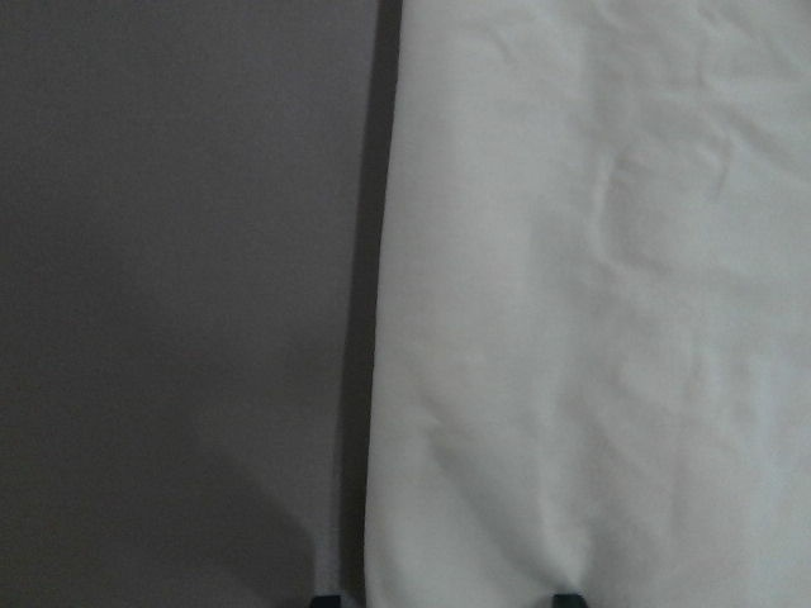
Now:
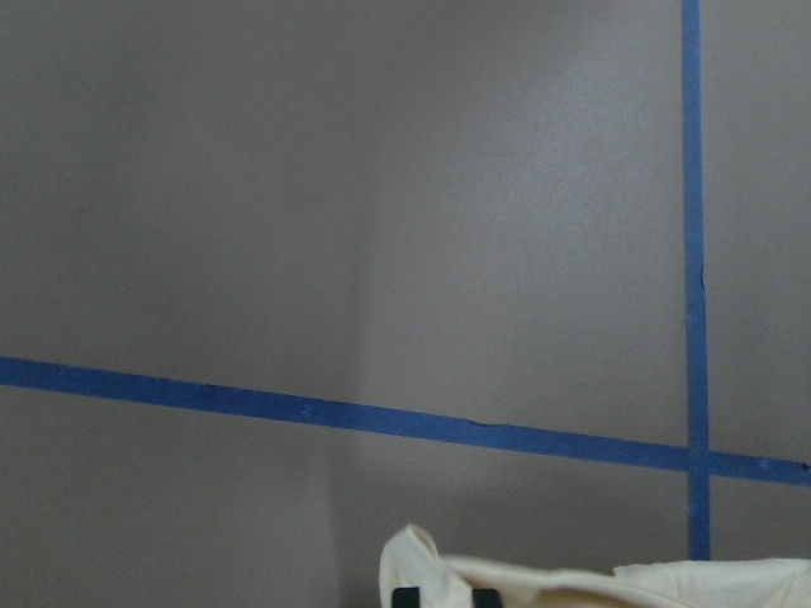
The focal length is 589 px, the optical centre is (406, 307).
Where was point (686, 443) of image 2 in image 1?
out of view
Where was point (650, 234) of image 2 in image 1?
out of view
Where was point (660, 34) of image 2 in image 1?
out of view
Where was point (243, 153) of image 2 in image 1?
out of view
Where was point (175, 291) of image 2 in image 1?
out of view
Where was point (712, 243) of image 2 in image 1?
out of view
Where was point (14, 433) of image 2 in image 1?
out of view
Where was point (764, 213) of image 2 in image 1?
out of view
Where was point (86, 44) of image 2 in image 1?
out of view
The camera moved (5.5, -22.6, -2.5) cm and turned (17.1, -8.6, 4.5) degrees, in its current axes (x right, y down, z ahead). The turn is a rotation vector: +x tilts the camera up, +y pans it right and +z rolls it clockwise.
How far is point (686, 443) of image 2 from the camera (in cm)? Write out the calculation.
Same point in image 1: out of view, so can't triangulate
Depth: about 25.0 cm
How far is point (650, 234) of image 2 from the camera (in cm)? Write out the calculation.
Same point in image 1: out of view, so can't triangulate
Depth: about 27.0 cm
